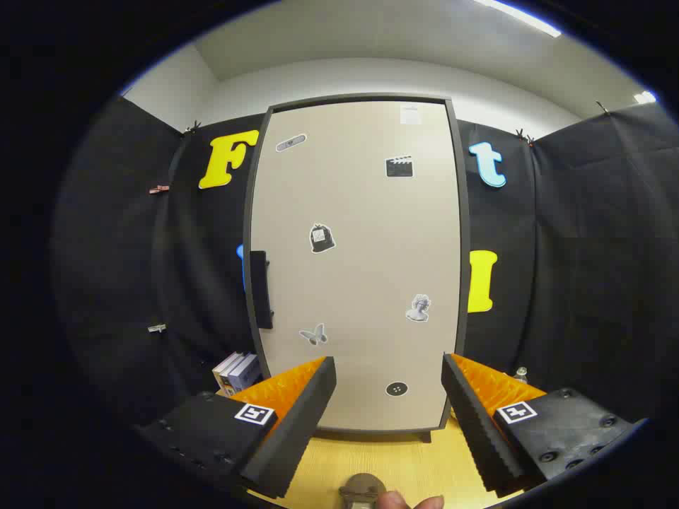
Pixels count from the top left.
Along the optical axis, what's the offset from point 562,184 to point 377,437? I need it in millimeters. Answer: -171
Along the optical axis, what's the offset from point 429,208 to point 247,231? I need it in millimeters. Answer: 58
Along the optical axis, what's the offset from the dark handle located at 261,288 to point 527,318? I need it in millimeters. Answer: 378
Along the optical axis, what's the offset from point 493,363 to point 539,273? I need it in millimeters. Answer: -183
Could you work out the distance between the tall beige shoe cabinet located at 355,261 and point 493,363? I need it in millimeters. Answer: 1179
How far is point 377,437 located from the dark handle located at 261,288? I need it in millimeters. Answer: 525
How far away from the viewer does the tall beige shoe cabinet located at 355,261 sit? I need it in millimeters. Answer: 370
